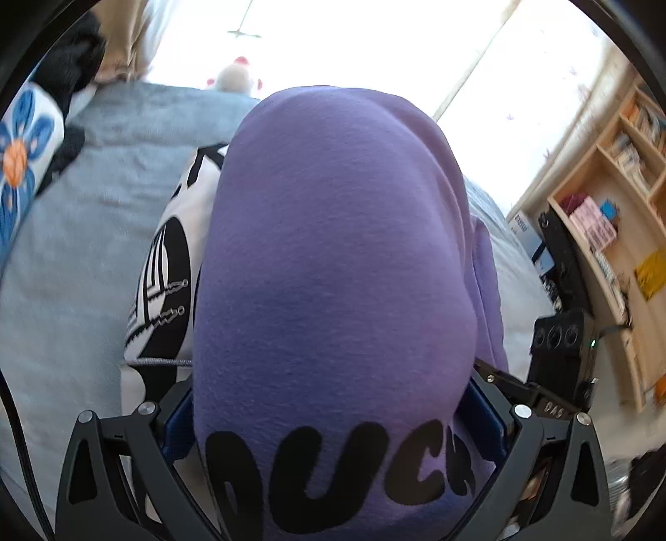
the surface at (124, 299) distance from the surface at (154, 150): 31.5 centimetres
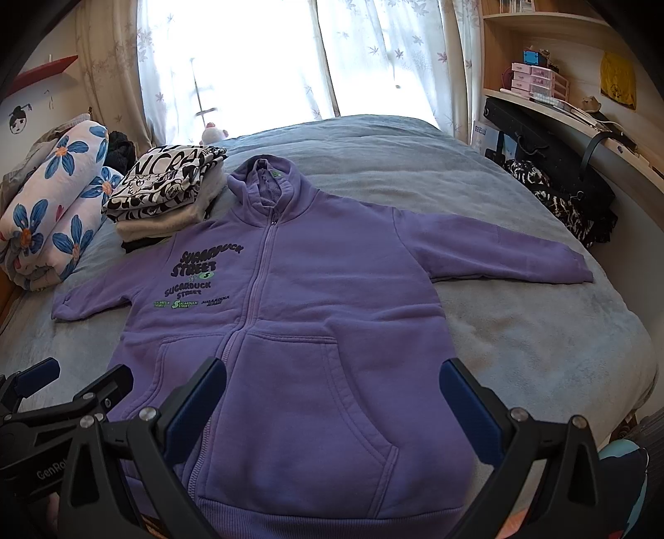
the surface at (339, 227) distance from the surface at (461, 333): 28.0 centimetres
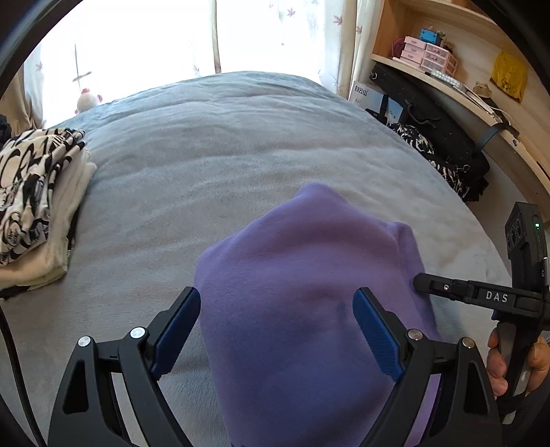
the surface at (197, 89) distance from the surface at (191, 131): 38.8 centimetres
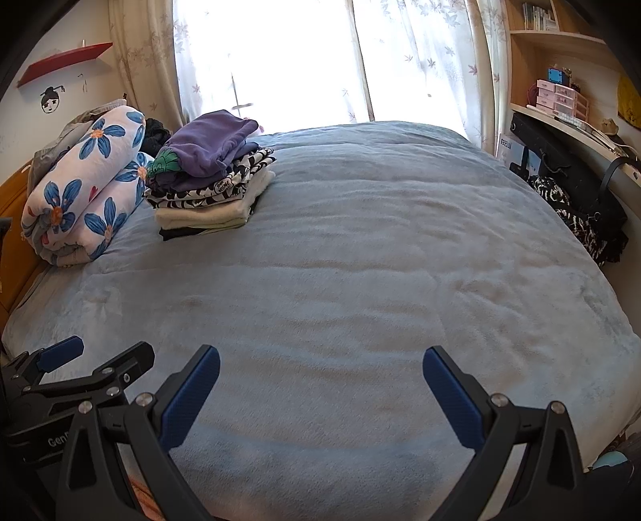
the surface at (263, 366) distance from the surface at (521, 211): 70.7 centimetres
